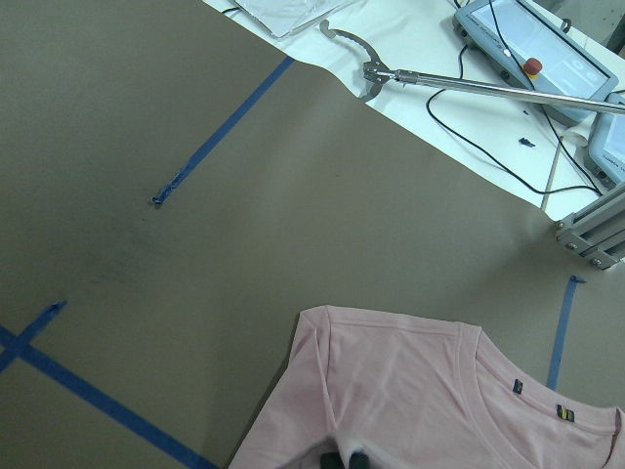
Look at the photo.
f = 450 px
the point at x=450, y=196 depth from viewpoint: 50.2 centimeters
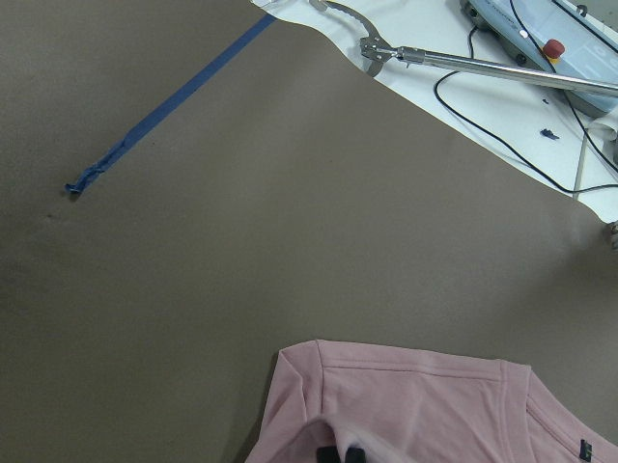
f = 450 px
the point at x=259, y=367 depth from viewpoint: 25.7 centimeters
